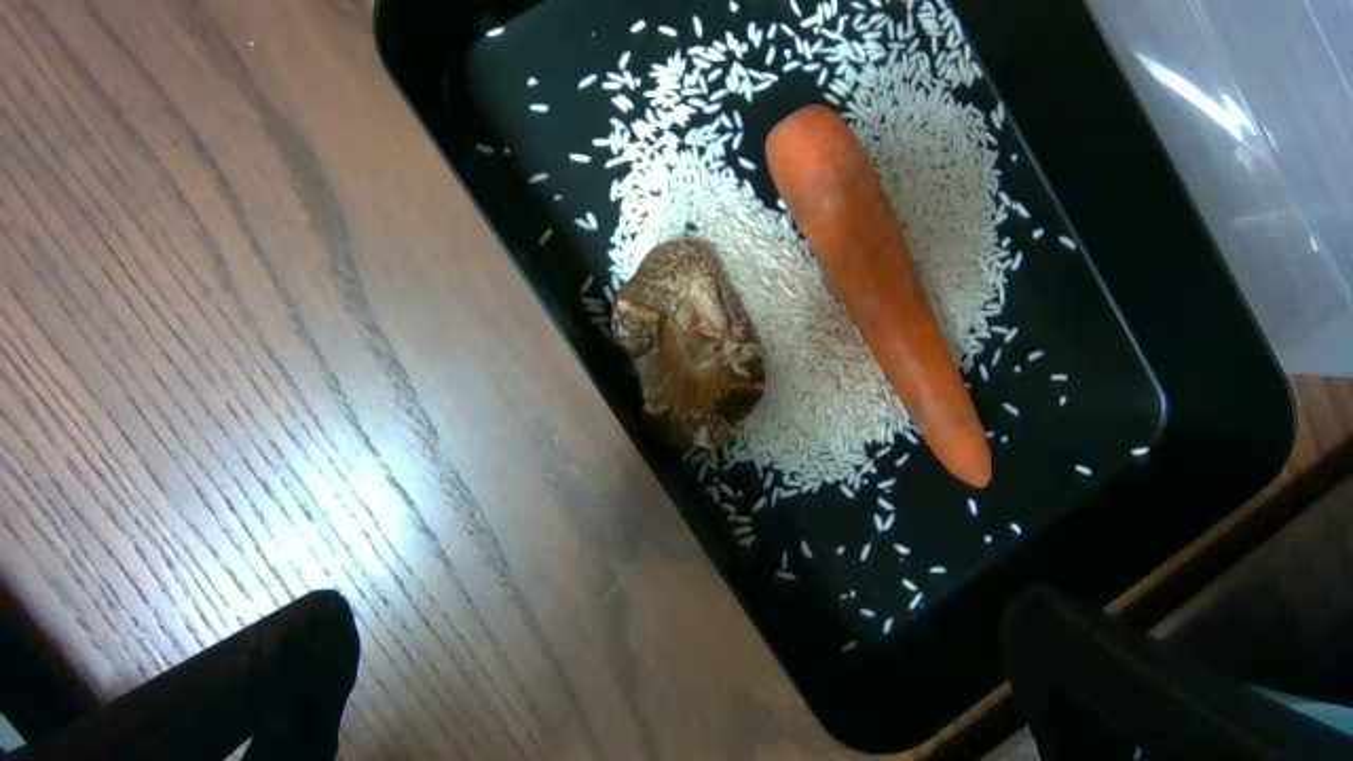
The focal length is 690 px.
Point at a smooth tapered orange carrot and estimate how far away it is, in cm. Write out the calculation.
Location: (825, 172)
Edge pixels: (791, 116), (990, 475)
Size in pixels = √((990 - 791)² + (475 - 116)²) = 410 px
True size ≈ 13.5 cm
Depth = focal length · true size / size in pixels = 690 · 13.5 / 410 = 22.7 cm
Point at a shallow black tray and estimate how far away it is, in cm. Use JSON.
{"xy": [1157, 347], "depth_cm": 25.1}
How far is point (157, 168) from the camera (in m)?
0.21
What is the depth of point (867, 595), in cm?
24.6
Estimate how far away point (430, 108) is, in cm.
21.2
